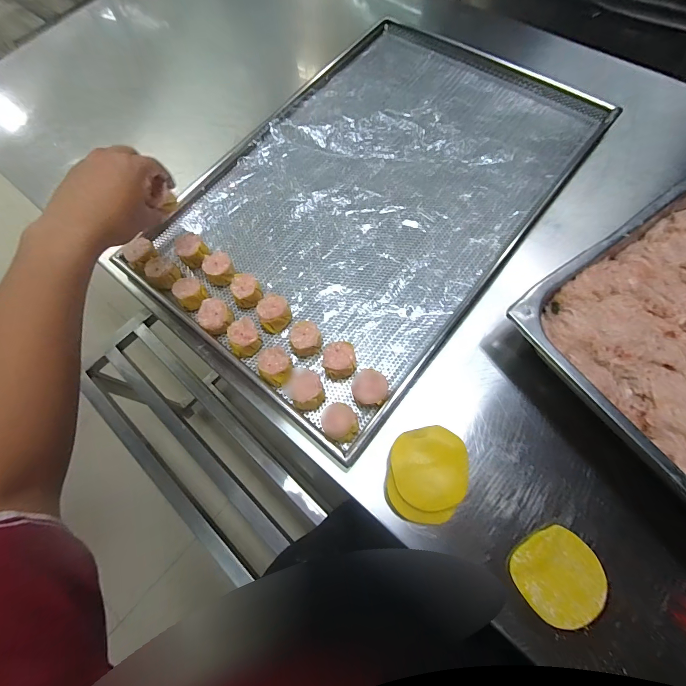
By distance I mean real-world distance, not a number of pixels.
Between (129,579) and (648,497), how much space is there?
1283mm

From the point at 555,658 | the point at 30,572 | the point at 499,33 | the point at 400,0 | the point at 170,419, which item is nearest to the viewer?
the point at 30,572

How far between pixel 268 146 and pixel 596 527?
0.630 metres

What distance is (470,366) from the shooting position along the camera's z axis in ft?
1.422

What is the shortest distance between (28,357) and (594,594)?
525 millimetres

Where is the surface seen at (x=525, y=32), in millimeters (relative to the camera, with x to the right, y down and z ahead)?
(416, -709, 791)

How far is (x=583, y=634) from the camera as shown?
306mm

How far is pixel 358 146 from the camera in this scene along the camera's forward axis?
0.527 meters

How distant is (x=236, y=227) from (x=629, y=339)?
0.488 meters

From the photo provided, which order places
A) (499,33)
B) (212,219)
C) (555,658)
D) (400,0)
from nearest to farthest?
(555,658), (212,219), (499,33), (400,0)

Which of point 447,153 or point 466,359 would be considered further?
point 447,153

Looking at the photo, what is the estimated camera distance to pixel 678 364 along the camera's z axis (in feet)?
1.131

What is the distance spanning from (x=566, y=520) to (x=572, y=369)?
14.9 cm

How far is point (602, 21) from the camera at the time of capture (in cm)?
104.4

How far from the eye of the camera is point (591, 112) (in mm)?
510

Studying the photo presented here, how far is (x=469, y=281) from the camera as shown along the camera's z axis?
42.7 cm

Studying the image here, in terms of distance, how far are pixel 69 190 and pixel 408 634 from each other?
64.0cm

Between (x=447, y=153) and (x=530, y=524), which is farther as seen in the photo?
(x=447, y=153)

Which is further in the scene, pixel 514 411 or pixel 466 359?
pixel 466 359

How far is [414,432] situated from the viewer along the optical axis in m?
0.353

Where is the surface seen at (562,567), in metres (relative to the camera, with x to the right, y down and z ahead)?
(0.205, 0.210, 0.324)

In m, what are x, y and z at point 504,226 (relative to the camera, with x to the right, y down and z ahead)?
(0.211, -0.152, 0.453)

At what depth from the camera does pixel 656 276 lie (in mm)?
373
